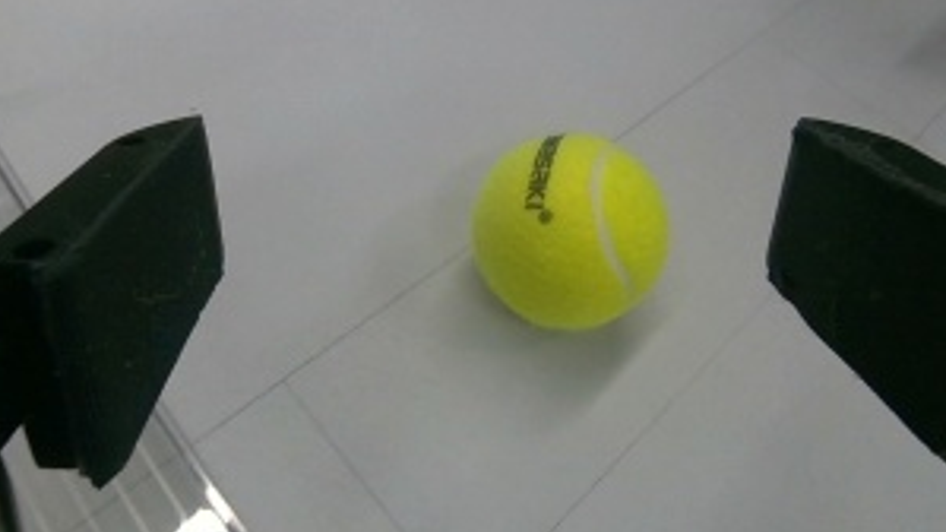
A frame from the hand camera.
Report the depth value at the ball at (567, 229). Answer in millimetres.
approx. 208 millimetres
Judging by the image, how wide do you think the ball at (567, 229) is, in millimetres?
approx. 63 millimetres
